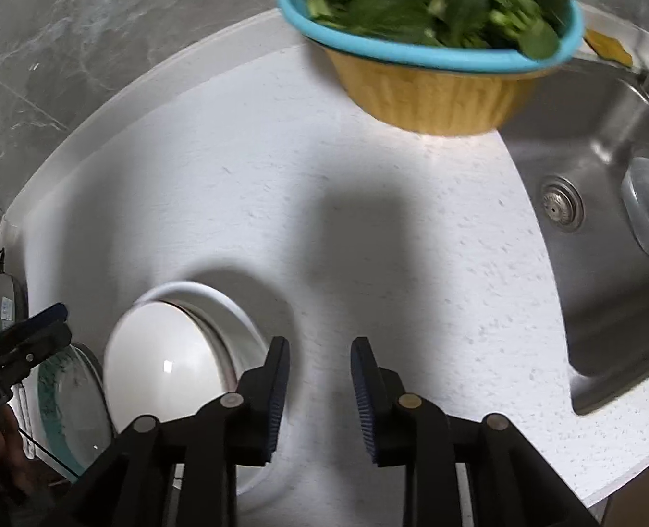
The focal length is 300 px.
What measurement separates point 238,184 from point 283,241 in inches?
3.20

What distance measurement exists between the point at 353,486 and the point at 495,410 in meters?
0.123

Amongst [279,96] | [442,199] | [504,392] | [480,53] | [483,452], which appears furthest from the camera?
[279,96]

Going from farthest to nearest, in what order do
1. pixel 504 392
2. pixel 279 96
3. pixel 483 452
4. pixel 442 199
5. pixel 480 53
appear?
pixel 279 96 → pixel 442 199 → pixel 504 392 → pixel 480 53 → pixel 483 452

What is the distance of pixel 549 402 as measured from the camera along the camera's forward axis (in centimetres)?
16.0

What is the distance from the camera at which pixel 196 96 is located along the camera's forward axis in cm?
33.5

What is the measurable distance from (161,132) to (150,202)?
0.115 metres

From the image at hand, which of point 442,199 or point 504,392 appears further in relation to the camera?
point 442,199

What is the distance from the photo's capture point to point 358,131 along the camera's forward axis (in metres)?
0.255

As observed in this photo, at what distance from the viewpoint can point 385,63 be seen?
147 mm

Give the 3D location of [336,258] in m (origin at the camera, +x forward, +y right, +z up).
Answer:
(0.229, 0.010, 0.004)

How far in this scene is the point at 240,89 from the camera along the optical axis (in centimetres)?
31.4

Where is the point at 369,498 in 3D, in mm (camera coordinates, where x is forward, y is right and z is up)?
(174, 37, -183)

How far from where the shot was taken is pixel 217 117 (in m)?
0.307

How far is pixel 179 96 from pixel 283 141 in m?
0.227

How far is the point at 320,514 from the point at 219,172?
1.108ft

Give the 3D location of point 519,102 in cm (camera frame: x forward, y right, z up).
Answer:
(17.8, 16.3, 13.5)

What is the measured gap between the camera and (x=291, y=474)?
19.3 cm

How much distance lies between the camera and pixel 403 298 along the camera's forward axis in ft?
0.688

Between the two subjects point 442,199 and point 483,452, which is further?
point 442,199

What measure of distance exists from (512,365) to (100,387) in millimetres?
400

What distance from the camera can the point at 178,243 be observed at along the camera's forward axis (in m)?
0.272

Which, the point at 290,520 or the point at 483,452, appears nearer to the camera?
the point at 483,452
